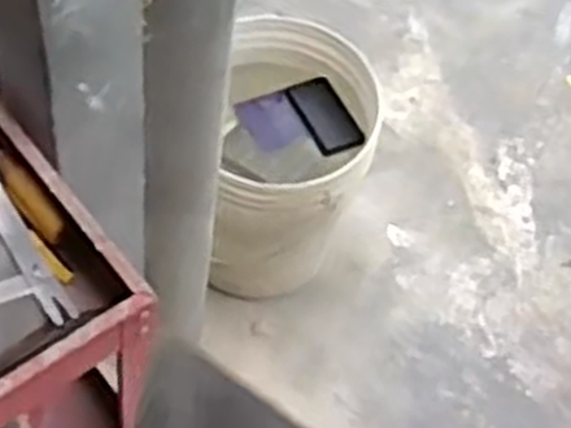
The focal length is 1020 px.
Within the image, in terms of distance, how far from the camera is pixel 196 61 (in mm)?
974

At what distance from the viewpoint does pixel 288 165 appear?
4.822 ft

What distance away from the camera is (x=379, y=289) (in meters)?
1.668

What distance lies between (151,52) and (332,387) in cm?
79.8

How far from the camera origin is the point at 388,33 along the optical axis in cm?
194.5

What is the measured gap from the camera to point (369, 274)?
167.9 cm

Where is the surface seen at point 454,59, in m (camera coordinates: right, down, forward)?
(0.316, -0.291, 1.939)

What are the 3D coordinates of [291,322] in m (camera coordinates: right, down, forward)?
(0.008, 0.174, 1.635)

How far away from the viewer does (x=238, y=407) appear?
0.940 feet

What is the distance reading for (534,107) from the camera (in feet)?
6.254

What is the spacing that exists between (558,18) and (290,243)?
2.705 feet

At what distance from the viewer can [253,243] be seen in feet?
5.070

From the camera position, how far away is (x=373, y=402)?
5.176ft

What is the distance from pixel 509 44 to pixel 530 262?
1.578ft

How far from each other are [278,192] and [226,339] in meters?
0.338

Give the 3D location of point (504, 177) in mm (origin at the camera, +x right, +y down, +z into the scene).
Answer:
(379, -64, 1798)
